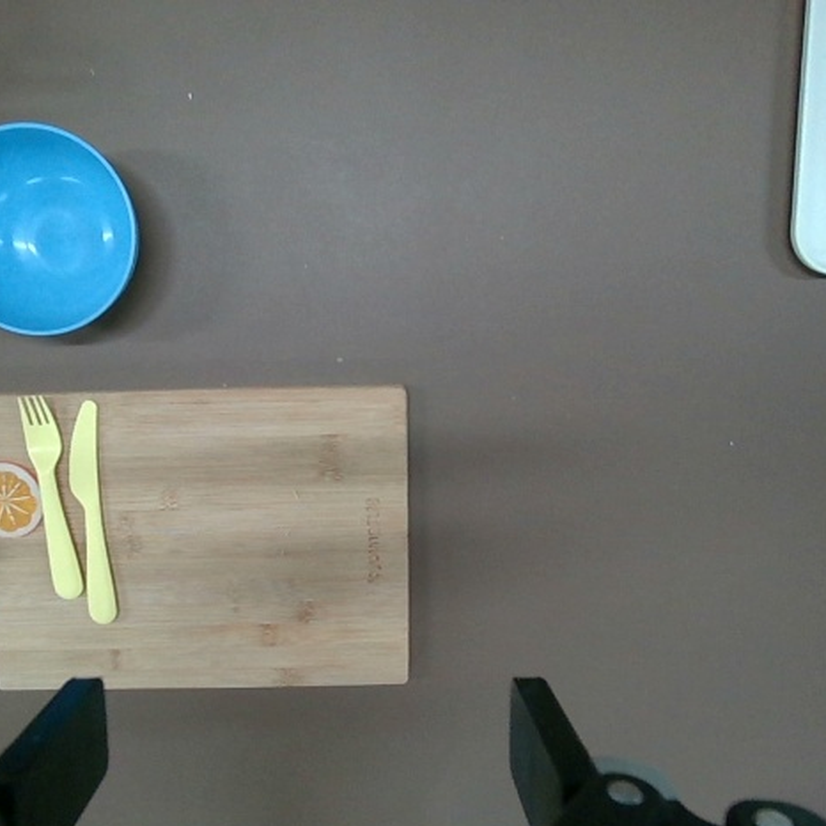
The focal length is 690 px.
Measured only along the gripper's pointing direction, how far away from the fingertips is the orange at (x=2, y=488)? 34.9 centimeters
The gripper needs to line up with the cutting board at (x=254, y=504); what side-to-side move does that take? 6.5 centimeters left
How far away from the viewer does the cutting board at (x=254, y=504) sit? 52.1 centimeters
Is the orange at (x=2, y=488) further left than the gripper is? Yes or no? yes
